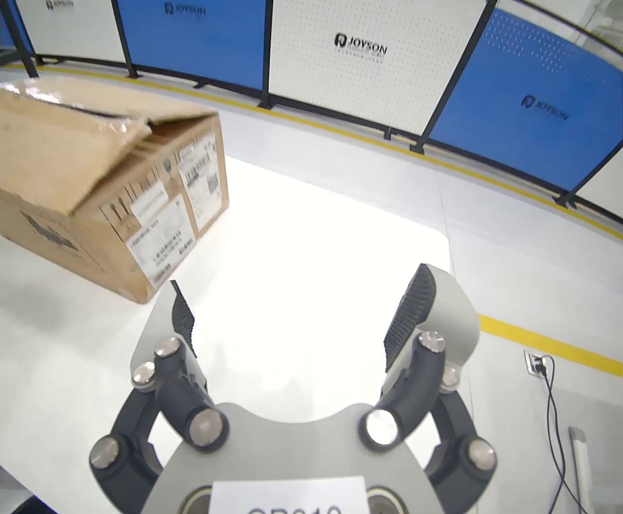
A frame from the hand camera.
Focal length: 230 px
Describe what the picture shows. A two-fingered gripper reaches over a white table with a labelled cardboard box on the left, while blue and white panels marked JOYSON stand along a yellow floor line in the background.
Please report the distance between the lens and the box seen at x=97, y=194. Use metres. Just the number. 0.20
Looking from the camera, how much further away is the surface at x=439, y=90 than the surface at x=106, y=295? Use metres. Just the number. 1.52
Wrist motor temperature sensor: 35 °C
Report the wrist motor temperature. 35 °C
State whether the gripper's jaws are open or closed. The gripper's jaws are open.
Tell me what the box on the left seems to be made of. It seems to be made of brown cardboard.
Does the surface at x=403, y=192 or the surface at x=331, y=90 sit farther from the camera? surface at x=331, y=90
